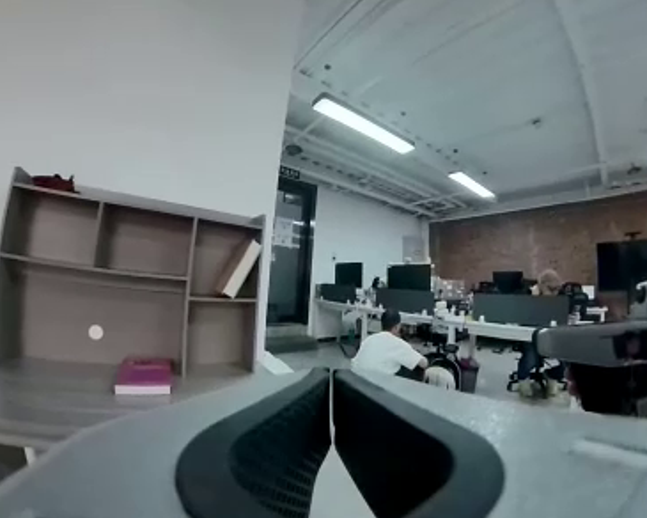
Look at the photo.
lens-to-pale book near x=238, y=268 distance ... 3.0 feet
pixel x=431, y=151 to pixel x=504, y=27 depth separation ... 6.5 feet
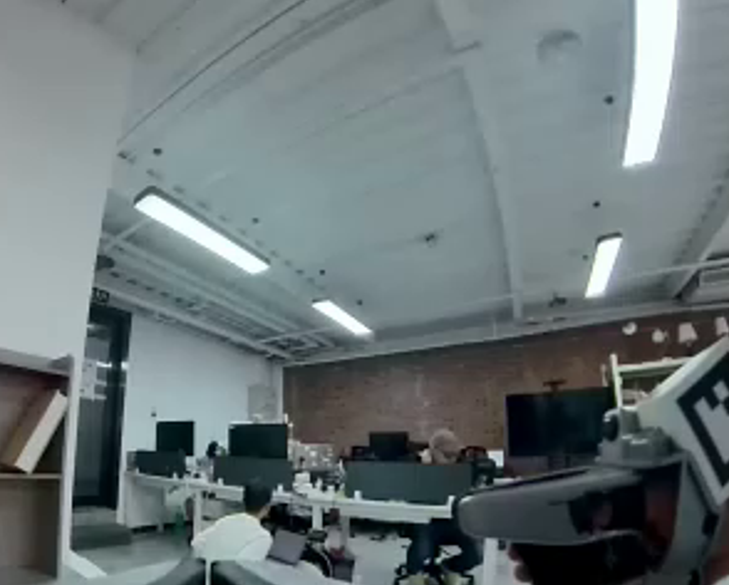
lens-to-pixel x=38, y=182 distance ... 2.9 feet
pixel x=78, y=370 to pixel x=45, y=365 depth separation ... 0.4 feet
